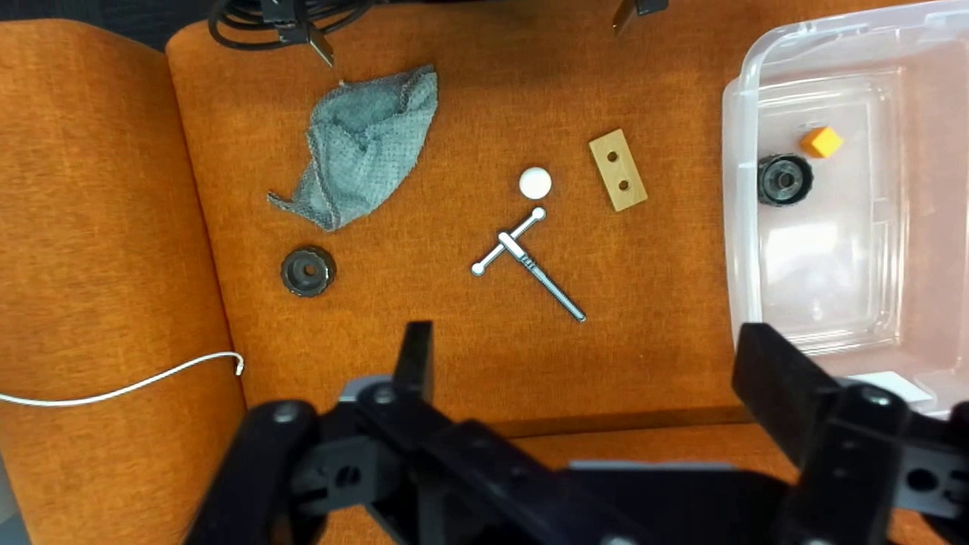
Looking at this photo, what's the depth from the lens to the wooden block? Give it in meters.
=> 0.65 m
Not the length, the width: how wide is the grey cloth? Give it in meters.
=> 0.13 m
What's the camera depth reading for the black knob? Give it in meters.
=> 0.63 m
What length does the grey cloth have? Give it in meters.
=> 0.20 m
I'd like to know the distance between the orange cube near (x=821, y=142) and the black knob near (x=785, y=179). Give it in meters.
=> 0.05 m
